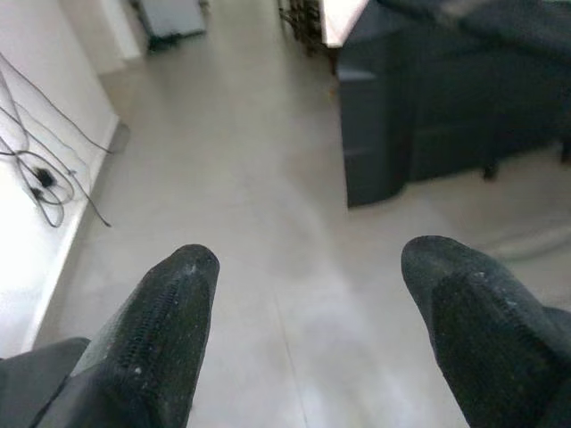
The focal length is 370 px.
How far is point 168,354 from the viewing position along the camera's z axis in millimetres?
64

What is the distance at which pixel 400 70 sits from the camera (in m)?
0.84

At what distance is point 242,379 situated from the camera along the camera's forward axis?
87.6cm

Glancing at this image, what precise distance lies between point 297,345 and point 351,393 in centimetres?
16.8

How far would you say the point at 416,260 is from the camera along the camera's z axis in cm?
9.4

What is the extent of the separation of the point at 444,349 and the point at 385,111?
86.5cm

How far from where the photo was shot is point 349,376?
0.84 metres

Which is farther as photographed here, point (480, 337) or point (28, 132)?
point (28, 132)

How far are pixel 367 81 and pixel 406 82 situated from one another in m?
0.09

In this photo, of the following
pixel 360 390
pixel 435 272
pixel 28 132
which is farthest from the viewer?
pixel 28 132

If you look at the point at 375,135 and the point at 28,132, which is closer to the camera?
the point at 375,135

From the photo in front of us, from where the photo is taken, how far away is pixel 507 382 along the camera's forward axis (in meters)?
0.06

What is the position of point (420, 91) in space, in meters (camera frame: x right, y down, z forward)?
(0.314, -0.296, 0.868)

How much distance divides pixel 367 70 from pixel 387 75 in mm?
49

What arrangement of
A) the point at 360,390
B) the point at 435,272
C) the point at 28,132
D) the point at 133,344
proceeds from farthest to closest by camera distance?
the point at 28,132
the point at 360,390
the point at 435,272
the point at 133,344

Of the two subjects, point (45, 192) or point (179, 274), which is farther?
point (45, 192)

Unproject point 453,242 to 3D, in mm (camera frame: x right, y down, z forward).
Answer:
(40, 7, 88)

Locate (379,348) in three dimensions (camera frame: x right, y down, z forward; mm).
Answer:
(214, 318, 865)

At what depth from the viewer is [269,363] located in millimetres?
891

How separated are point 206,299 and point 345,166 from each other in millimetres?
893

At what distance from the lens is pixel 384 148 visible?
91.6cm

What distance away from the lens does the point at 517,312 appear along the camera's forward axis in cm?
6.3

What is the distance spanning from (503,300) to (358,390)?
84.9 centimetres
